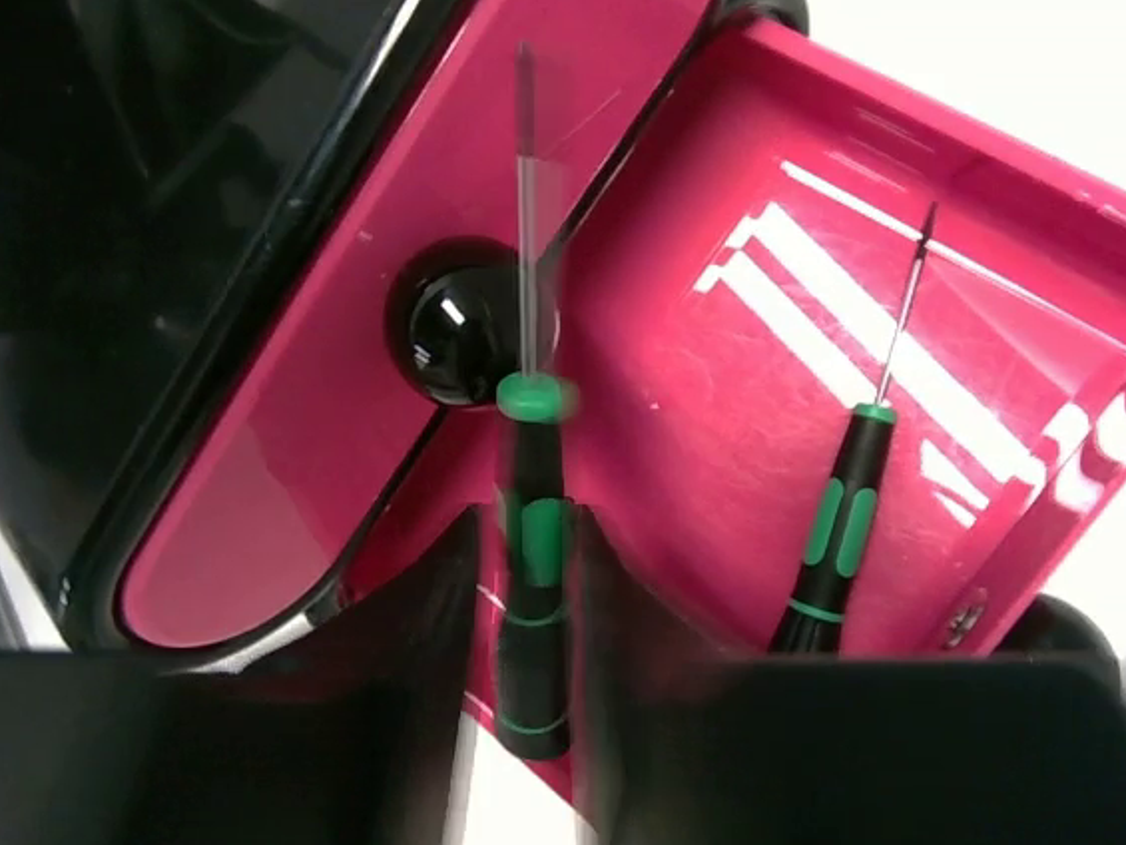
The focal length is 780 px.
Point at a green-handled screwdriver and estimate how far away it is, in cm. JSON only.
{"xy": [533, 648], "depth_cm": 13.3}
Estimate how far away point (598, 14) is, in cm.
13.0
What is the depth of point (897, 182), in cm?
18.0
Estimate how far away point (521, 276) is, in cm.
13.6
